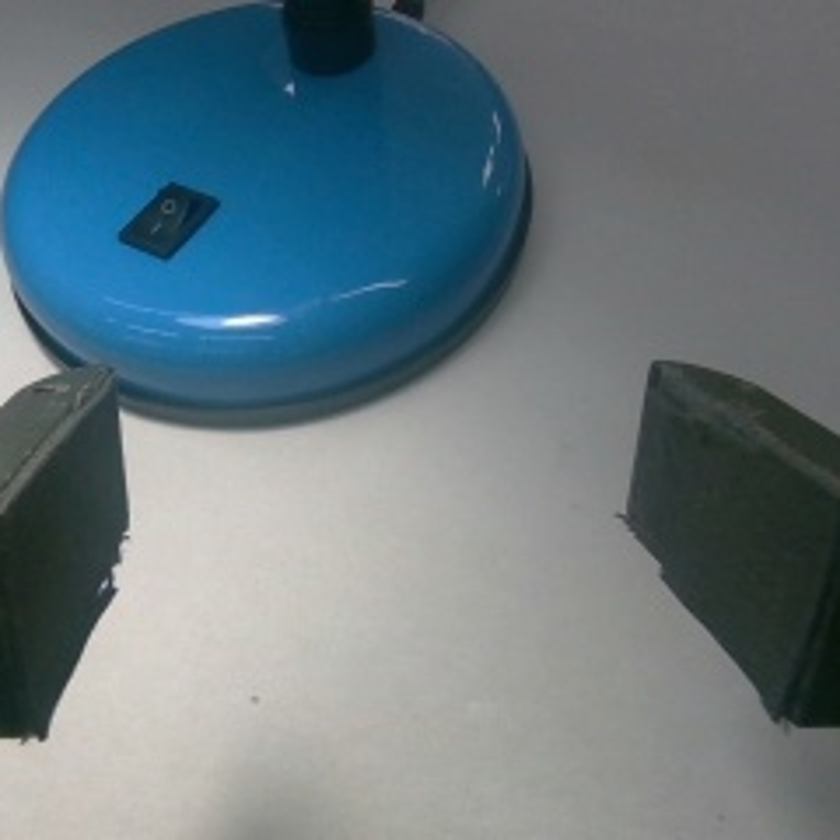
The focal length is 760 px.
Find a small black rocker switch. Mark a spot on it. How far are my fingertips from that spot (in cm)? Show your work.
Where the fingertips would meet: pixel (384, 463), depth ≈ 11.2 cm
Small black rocker switch: pixel (166, 218), depth ≈ 18.2 cm
Forward = object depth - fingertip depth = 18.2 - 11.2 = 7.0 cm
Right of the fingertips ≈ -4.7 cm
Down from the fingertips ≈ -5.4 cm
Straight-line distance = sqrt(forward^2 + right^2 + down^2) = sqrt(7.0^2 + (-4.7)^2 + (-5.4)^2) = 10.0 cm
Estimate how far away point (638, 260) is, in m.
0.191
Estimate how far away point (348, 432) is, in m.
0.174
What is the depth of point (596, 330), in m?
0.182
